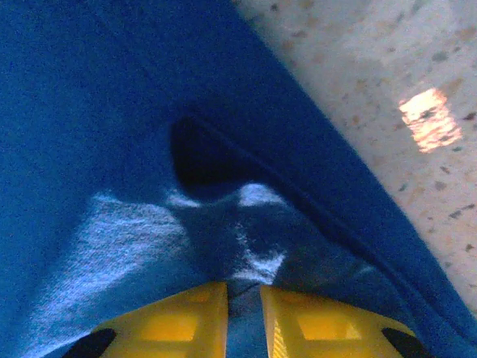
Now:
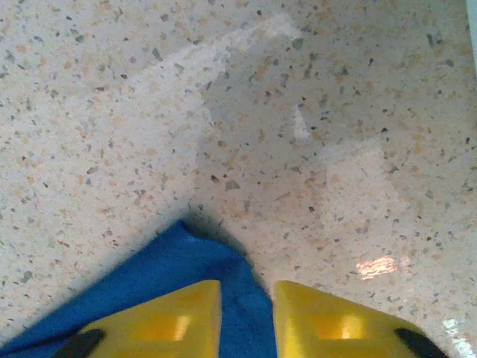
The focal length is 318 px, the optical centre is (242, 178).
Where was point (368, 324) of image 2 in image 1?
on the gripper
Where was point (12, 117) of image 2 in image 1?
out of view
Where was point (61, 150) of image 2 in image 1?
out of view
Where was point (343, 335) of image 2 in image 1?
on the gripper
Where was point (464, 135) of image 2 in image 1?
out of view
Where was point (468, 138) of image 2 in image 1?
out of view
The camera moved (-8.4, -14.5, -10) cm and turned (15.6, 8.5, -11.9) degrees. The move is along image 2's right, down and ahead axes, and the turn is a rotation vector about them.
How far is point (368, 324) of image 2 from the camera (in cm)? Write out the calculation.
Match in image 1: it moves with the camera, so can't triangulate
Depth ≈ 6.5 cm
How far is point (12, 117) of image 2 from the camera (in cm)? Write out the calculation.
Match in image 1: out of view, so can't triangulate
Depth ≈ 11.7 cm
